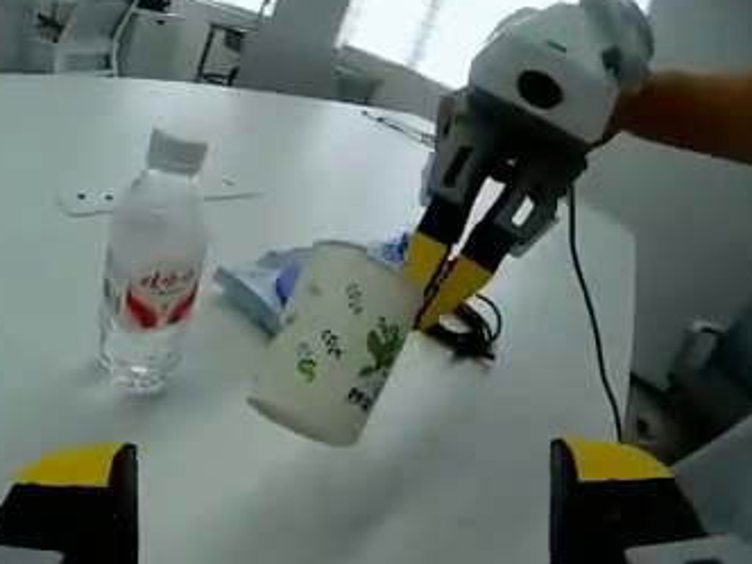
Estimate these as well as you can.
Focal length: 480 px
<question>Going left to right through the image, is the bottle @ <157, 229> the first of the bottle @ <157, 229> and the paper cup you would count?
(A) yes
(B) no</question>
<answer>(A) yes</answer>
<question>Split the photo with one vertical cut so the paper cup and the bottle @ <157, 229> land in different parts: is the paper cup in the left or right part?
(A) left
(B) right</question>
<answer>(B) right</answer>
